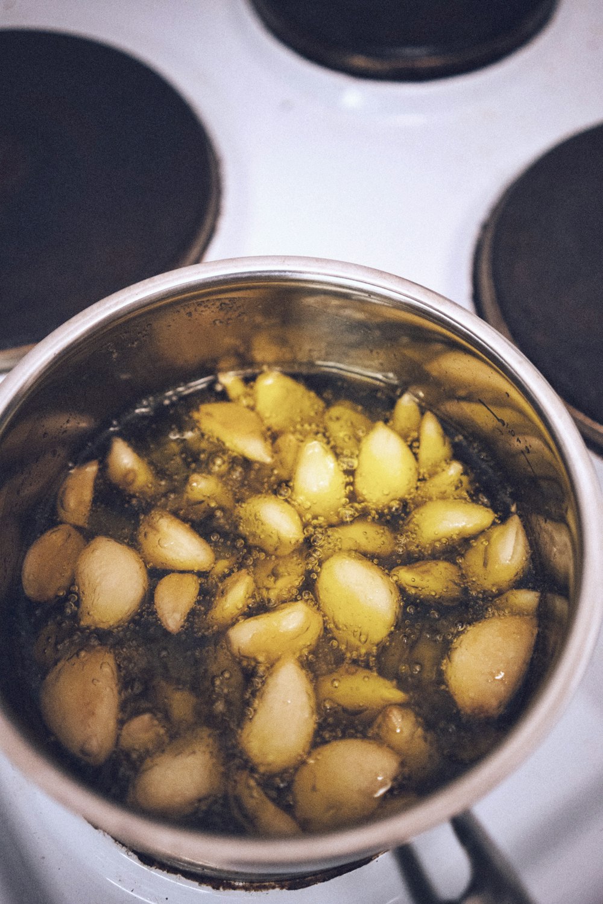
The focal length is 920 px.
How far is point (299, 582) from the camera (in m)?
0.265
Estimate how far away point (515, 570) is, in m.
0.266
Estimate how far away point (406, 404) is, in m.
0.300
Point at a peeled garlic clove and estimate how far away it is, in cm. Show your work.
Location: (83, 703)
Endpoints: (81, 651), (87, 762)
Span in pixels = √((87 - 81)² + (762 - 651)²) = 111 px
Actual span ≈ 2.9 cm
Distance from the camera = focal length × actual span / span in pixels = 920 × 2.9 / 111 = 24.0 cm
